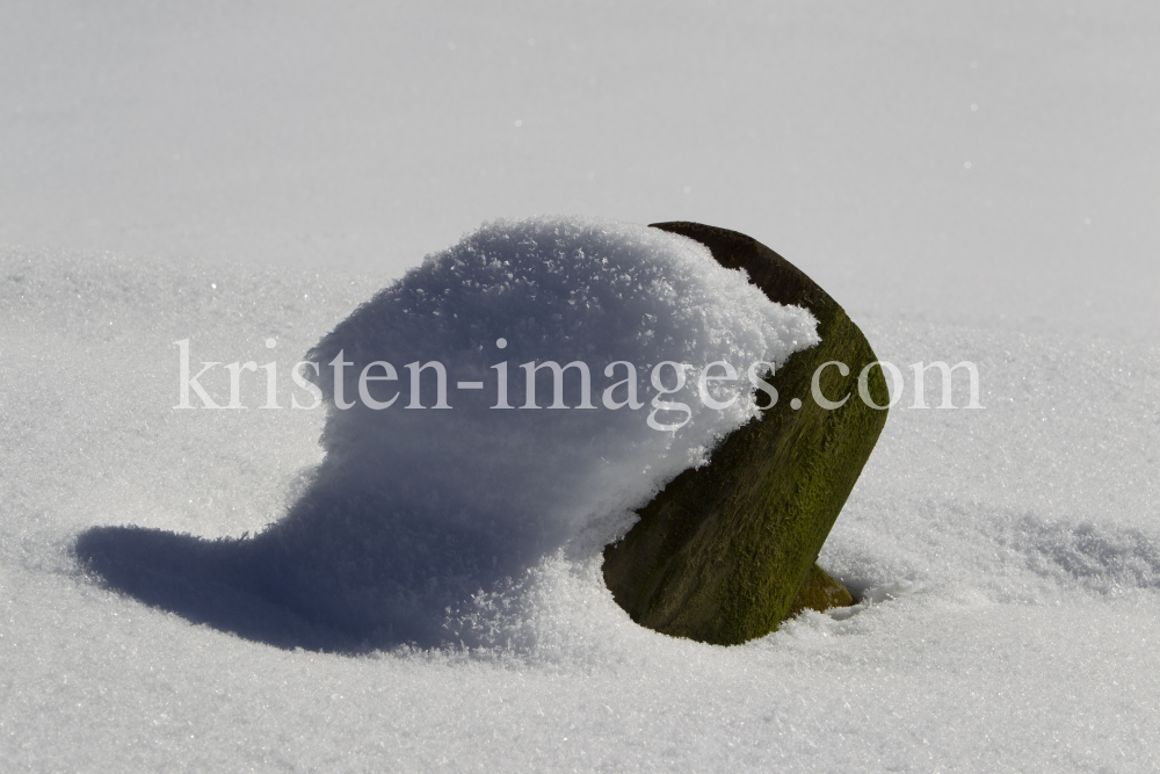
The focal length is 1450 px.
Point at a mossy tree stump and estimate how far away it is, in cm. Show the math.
Location: (758, 483)
Endpoints: (698, 639), (827, 295)
Apparent size = √((827 - 698)² + (639 - 295)²) = 367 px
True size ≈ 20.0 cm
Distance = focal length · true size / apparent size = 1450 · 20.0 / 367 = 79.0 cm
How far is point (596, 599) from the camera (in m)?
0.737
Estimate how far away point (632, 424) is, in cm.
73.8
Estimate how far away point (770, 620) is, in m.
0.802
